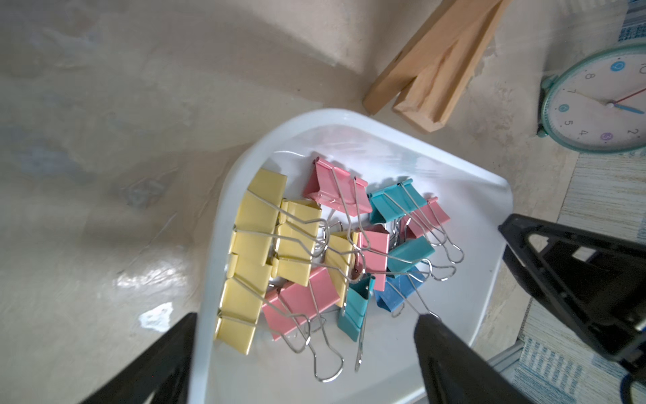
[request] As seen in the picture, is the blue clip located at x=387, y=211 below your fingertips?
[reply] no
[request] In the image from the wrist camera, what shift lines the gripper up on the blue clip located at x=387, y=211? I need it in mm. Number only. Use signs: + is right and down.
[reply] [57, 0]
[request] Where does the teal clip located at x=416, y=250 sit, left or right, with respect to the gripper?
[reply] right
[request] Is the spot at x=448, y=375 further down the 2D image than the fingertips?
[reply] yes
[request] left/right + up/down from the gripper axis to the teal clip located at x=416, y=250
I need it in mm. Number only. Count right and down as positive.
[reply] [87, 36]
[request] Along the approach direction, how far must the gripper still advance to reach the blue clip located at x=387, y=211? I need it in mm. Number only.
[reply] 87
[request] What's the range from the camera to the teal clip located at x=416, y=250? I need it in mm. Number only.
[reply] 190
